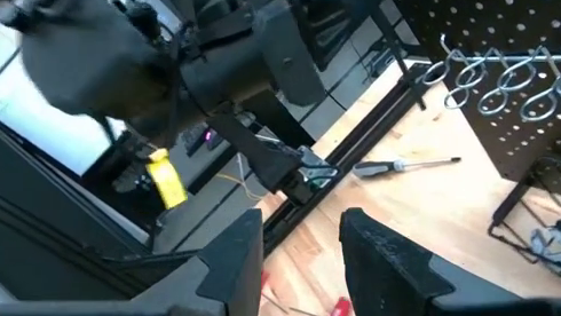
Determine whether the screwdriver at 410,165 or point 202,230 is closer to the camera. That's the screwdriver at 410,165.
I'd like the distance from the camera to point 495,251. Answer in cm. Approximately 47 cm.
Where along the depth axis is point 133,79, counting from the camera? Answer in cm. It's roughly 20 cm from the lens.
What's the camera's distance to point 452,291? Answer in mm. Point 452,291 sits about 61 mm away.
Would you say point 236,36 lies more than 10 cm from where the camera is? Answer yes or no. yes
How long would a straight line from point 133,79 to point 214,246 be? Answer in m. About 0.15 m, straight-line.
